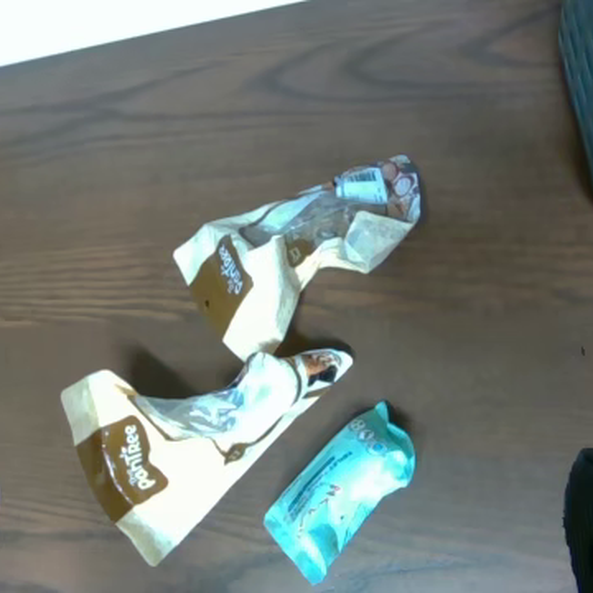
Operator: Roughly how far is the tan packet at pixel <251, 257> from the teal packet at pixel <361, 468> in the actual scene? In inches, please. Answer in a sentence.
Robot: From the tan packet at pixel <251, 257> to the teal packet at pixel <361, 468> it is 6.9 inches.
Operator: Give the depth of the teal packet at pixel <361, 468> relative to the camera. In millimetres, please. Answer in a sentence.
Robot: The z-distance from the camera to the teal packet at pixel <361, 468> is 352 millimetres.
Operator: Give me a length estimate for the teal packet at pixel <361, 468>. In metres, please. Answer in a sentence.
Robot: The longest measurement of the teal packet at pixel <361, 468> is around 0.112 metres.
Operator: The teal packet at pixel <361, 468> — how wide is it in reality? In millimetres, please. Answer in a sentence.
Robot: A grasp on the teal packet at pixel <361, 468> requires a jaw opening of about 51 millimetres.
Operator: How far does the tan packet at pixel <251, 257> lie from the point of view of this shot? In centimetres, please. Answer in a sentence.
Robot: From the lens, the tan packet at pixel <251, 257> is about 41.9 centimetres away.
